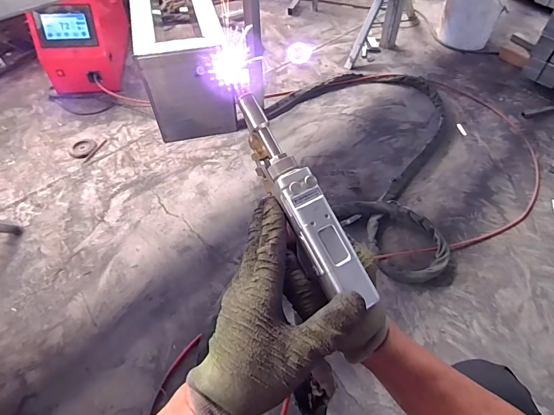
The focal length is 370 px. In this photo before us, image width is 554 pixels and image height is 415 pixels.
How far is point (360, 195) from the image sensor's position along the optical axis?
132.9cm

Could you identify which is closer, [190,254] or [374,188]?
[190,254]

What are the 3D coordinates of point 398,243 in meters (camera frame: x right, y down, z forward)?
(0.394, 0.117, 1.164)

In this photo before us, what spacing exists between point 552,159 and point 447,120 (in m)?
0.433

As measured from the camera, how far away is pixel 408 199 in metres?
1.299

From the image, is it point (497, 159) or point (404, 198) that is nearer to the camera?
point (404, 198)

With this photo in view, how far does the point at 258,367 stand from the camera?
28.2cm

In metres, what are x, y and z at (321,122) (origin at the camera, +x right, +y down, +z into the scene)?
(0.190, -0.359, 1.549)

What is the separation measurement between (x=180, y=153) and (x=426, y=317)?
1032mm

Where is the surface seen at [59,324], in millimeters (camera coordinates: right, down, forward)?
(-587, 318, 1053)

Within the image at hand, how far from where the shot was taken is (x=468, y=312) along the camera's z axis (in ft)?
3.392

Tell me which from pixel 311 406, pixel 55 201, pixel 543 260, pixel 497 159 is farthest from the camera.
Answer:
pixel 497 159

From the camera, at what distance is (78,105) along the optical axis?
1.592 metres

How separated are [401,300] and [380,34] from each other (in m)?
1.524

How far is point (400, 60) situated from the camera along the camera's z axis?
187.8 cm

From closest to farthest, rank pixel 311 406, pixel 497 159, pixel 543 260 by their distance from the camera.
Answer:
pixel 311 406
pixel 543 260
pixel 497 159

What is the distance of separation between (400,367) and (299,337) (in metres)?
0.139

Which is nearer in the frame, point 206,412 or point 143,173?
point 206,412

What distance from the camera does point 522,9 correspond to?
6.729ft

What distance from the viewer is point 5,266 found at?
1.161 m

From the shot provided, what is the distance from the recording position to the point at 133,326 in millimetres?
1036

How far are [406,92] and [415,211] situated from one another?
2.282 ft

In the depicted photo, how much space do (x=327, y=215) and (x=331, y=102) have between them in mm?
1424
